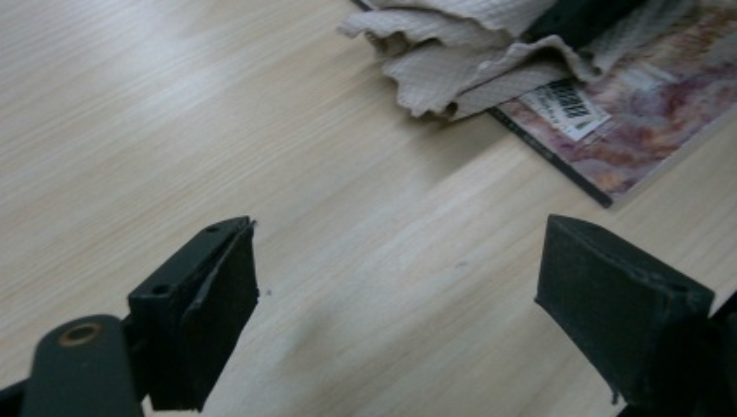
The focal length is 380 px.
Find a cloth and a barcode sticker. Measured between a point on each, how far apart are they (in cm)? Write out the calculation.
Cloth: pixel (461, 65), depth ≈ 15.3 cm
Barcode sticker: pixel (558, 101), depth ≈ 14.7 cm
Gap across the image ≈ 4.0 cm
Depth gap = 15.3 - 14.7 = 0.6 cm
Total distance = √(gap across the image² + depth gap²) = √(4.0² + 0.6²) = 4.0 cm
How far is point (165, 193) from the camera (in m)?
0.152
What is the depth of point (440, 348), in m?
0.115
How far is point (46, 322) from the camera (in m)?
0.130
